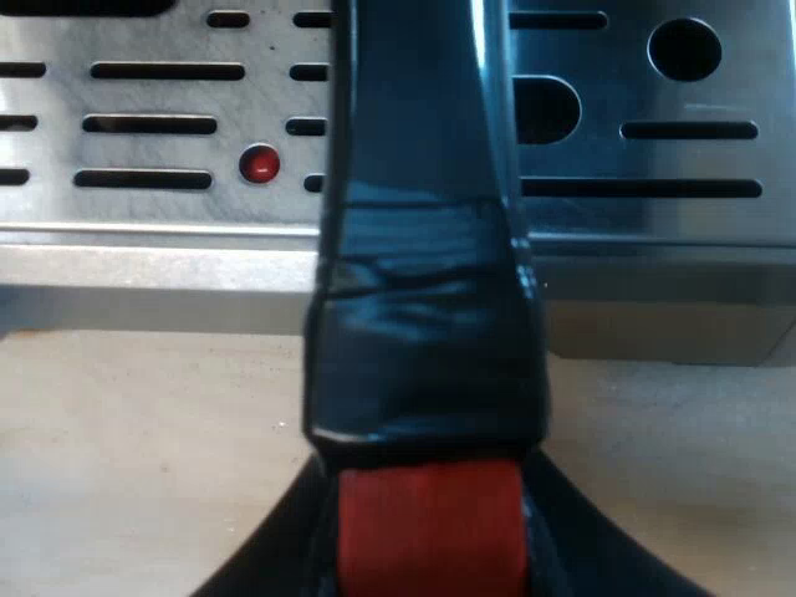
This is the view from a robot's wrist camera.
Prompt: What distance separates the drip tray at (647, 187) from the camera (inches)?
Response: The camera is 7.8 inches from the drip tray at (647, 187).

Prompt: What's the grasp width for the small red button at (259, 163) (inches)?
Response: Around 0.4 inches across.

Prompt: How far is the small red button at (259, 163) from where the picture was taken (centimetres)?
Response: 20.5 centimetres.

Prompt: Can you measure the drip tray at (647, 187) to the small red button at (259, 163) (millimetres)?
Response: My estimate is 103 millimetres.

